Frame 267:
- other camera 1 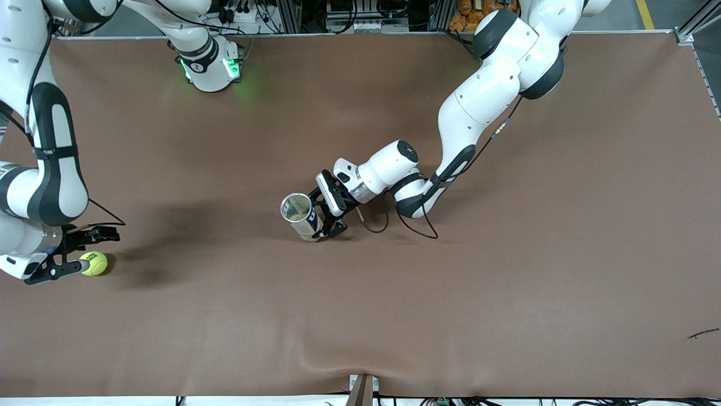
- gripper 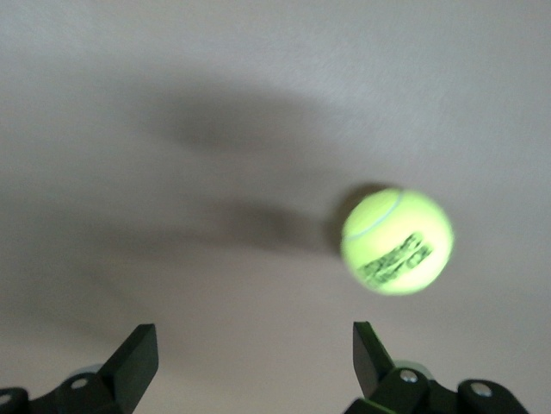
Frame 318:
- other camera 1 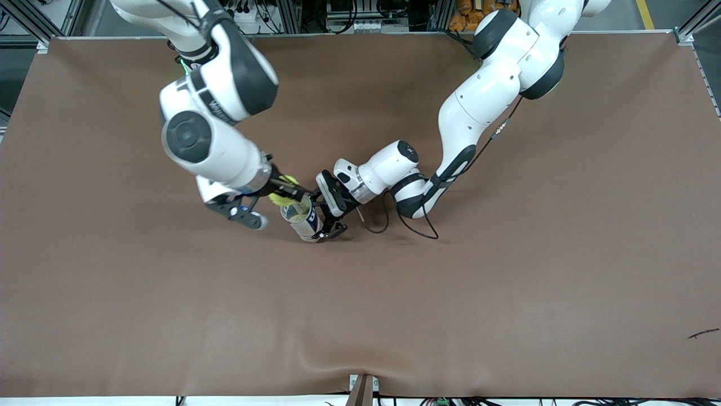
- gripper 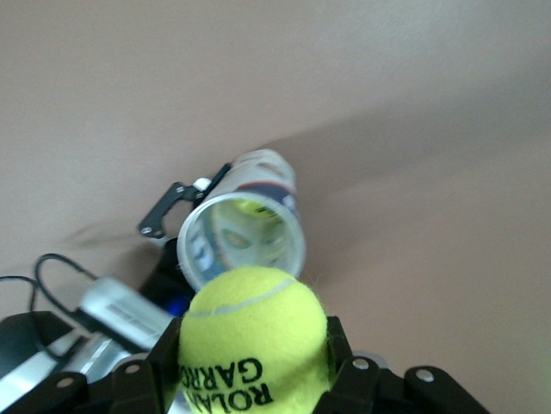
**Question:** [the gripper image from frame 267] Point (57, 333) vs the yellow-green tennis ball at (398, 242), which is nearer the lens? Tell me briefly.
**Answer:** Going with the yellow-green tennis ball at (398, 242).

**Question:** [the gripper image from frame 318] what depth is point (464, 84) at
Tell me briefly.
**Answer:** Around 36.7 centimeters.

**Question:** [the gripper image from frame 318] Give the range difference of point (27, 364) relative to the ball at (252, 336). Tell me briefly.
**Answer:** The gap is 14.1 centimeters.

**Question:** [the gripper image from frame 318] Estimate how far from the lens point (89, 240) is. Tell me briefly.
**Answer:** It's roughly 44.7 centimeters from the lens.

